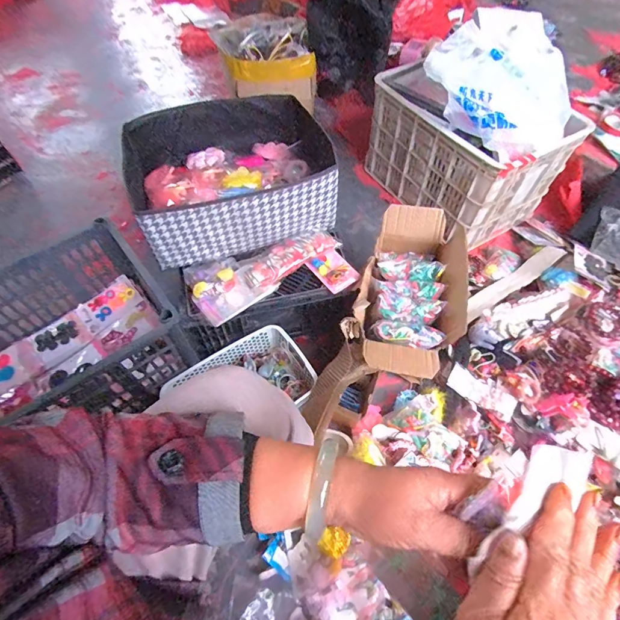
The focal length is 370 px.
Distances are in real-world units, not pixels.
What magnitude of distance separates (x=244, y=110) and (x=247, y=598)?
40.08 inches

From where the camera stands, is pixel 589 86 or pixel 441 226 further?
pixel 589 86

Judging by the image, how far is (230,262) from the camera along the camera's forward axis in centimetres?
81.7

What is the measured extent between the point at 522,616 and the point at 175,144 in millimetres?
1008

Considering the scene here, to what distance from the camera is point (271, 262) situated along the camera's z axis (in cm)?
82.3

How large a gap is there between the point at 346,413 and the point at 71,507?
23.14 inches

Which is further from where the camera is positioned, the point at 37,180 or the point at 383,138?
the point at 37,180

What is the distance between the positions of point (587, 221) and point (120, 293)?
1.283 meters

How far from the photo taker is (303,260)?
795 millimetres

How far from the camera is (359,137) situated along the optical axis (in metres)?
1.566

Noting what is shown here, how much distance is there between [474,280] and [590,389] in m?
0.375

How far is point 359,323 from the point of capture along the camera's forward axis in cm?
72.9

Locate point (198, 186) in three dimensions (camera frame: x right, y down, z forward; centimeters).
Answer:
(-24.5, -27.2, 81.7)

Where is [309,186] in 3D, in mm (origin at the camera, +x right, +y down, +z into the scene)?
(-1, -243, 726)

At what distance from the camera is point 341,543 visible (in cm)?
62.7

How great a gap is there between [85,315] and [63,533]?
76.2 cm

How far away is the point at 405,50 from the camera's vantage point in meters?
1.352

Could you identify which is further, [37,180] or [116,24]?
[116,24]

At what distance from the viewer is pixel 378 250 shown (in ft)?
2.913

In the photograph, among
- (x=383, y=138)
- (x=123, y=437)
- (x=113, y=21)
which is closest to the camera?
(x=123, y=437)

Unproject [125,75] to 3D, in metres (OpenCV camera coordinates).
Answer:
(-0.978, -1.243, 1.962)

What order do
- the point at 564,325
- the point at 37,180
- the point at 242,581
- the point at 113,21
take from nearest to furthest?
the point at 242,581, the point at 564,325, the point at 37,180, the point at 113,21

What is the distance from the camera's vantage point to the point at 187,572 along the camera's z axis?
36.7 centimetres
